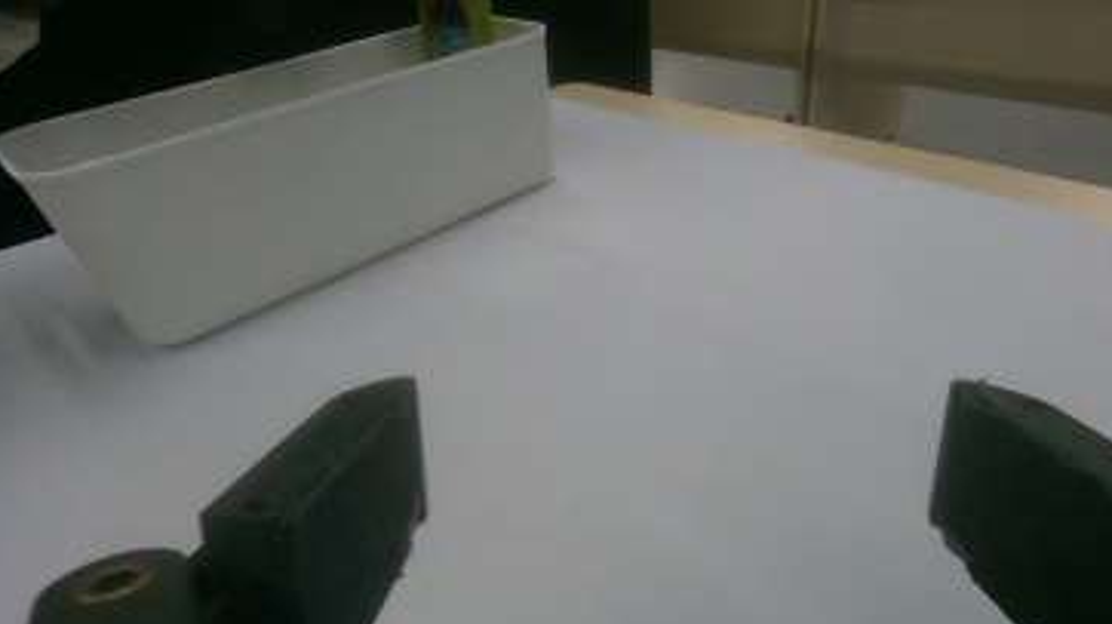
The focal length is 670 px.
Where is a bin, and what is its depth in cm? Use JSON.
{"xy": [305, 170], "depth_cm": 33.3}
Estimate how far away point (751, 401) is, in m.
0.267
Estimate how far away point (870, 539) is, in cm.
21.1
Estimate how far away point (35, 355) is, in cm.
34.2
